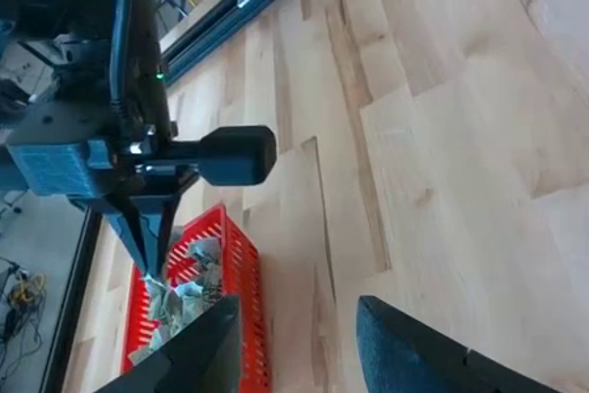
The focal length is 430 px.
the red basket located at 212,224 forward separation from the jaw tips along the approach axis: 0.232m
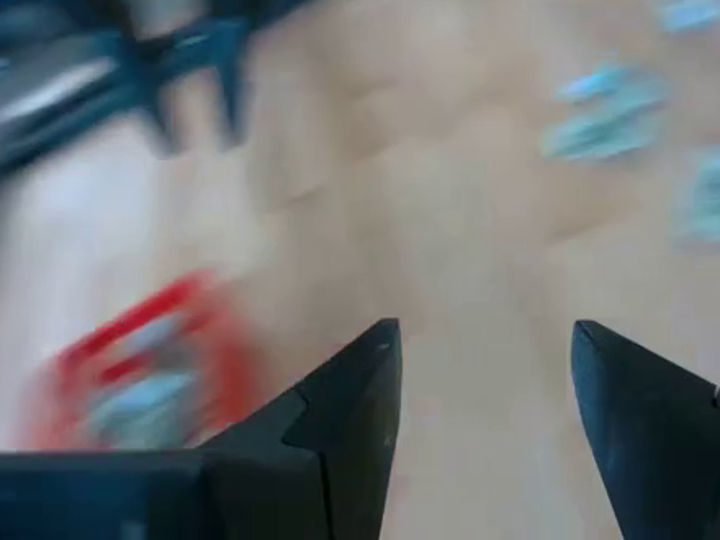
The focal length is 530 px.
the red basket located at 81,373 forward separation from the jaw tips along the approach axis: 0.169m
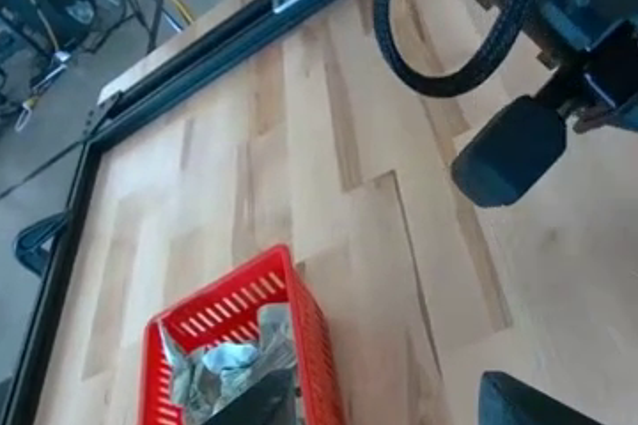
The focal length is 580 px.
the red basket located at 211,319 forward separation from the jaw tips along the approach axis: 0.242m
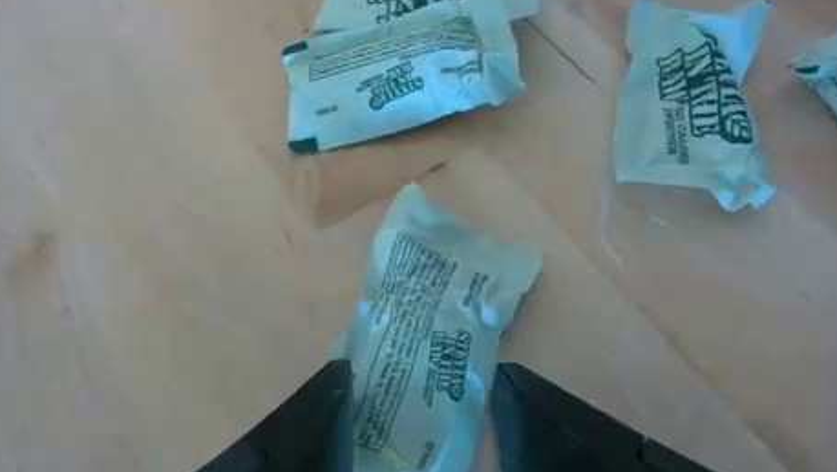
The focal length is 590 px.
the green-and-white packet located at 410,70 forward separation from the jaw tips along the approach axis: 0.046m
